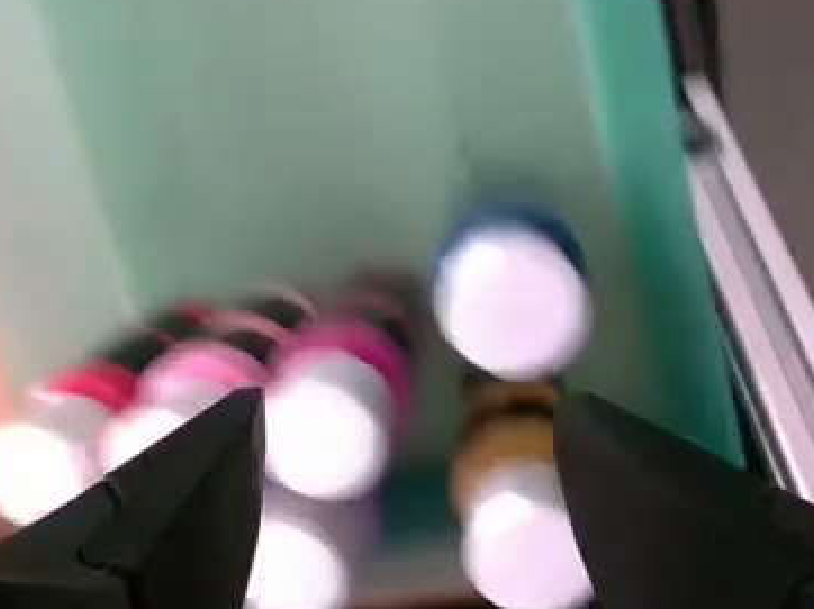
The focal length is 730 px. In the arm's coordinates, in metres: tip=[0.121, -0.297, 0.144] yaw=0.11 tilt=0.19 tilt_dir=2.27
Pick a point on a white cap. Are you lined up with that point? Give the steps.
White cap: at (509, 293)
Spot straight below the gripper: (419, 288)
Error right in the picture ≈ 0.018 m
Error up in the picture ≈ 0.016 m
Picture right, in the arm's axes = (cos(yaw), sin(yaw)) = (cos(0.11), sin(0.11)) = (0.994, 0.110)
Picture up, in the arm's axes = (-sin(yaw), cos(yaw)) = (-0.110, 0.994)
Move = error right × picture right + error up × picture up = 0.018 × (0.994, 0.110) + 0.016 × (-0.110, 0.994) = (0.016, 0.018) m
New position = tip + move = (0.121, -0.297) + (0.016, 0.018) = (0.137, -0.279) m
Length of the move = √(0.016² + 0.018²) = 0.024 m
Lined up (within 0.02 m)? 0.024 ≥ 0.02, so no
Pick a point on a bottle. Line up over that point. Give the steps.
Bottle: at (34, 457)
Spot straight below the gripper: (419, 288)
Error right in the picture ≈ -0.089 m
Error up in the picture ≈ -0.027 m
Picture right, in the arm's axes = (cos(yaw), sin(yaw)) = (cos(0.11), sin(0.11)) = (0.994, 0.110)
Picture up, in the arm's axes = (-sin(yaw), cos(yaw)) = (-0.110, 0.994)
Move = error right × picture right + error up × picture up = -0.089 × (0.994, 0.110) + (-0.027) × (-0.110, 0.994) = (-0.085, -0.037) m
New position = tip + move = (0.121, -0.297) + (-0.085, -0.037) = (0.036, -0.334) m
Length of the move = √((-0.085)² + (-0.037)²) = 0.093 m
Already lined up (within 0.02 m)? 0.093 ≥ 0.02, so no
